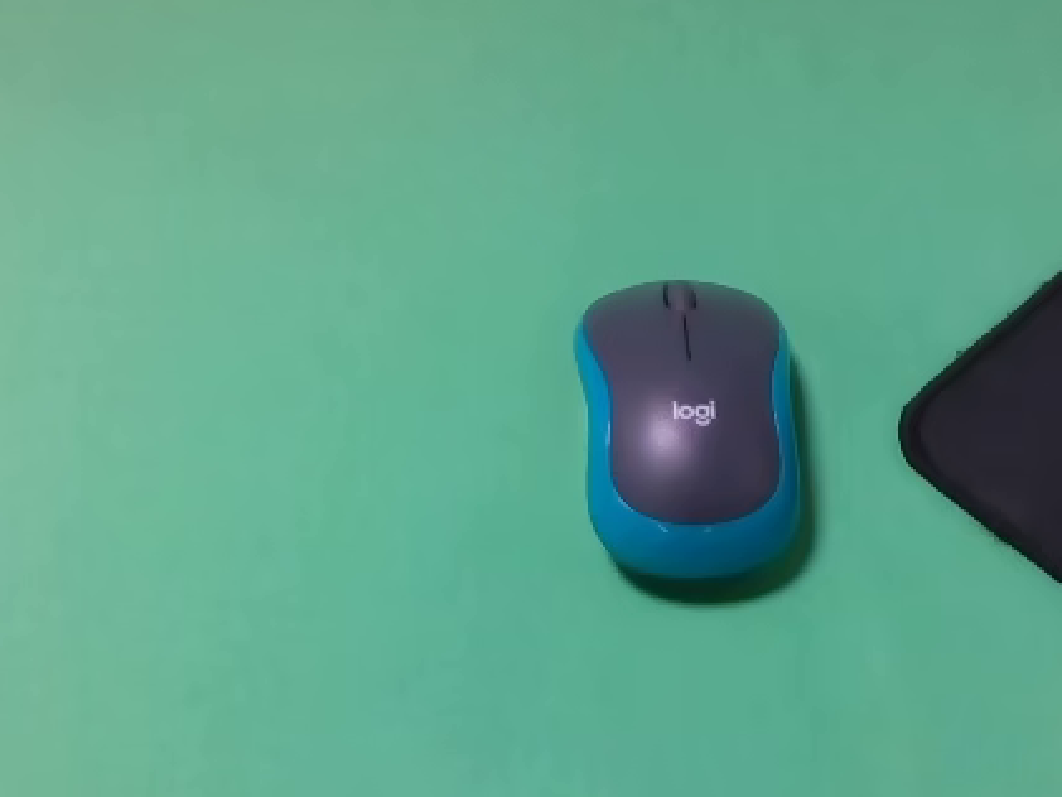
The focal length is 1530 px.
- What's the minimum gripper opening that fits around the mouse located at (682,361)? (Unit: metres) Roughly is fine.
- 0.05 metres
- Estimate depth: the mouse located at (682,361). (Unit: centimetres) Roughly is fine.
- 39 centimetres
